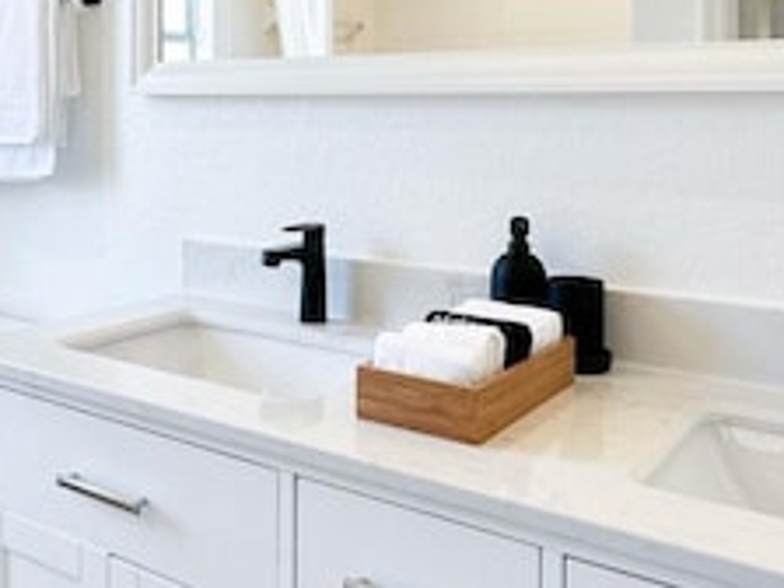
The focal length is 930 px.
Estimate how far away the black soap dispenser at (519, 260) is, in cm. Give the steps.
Edge pixels: (519, 215), (519, 304)
True size ~ 12.5 cm
Apparent size = 304 - 215 = 89 px
Depth = focal length * true size / apparent size = 930 * 12.5 / 89 = 130.6 cm
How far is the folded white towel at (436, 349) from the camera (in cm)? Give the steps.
Edge pixels: (372, 346), (504, 361)
True size ~ 14.5 cm
Apparent size = sqrt((504 - 372)**2 + (361 - 346)**2) = 133 px
Depth = focal length * true size / apparent size = 930 * 14.5 / 133 = 101.4 cm
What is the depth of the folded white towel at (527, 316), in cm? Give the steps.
Edge pixels: (467, 298), (556, 343)
True size ~ 12.2 cm
Apparent size = sqrt((556 - 467)**2 + (343 - 298)**2) = 100 px
Depth = focal length * true size / apparent size = 930 * 12.2 / 100 = 113.5 cm
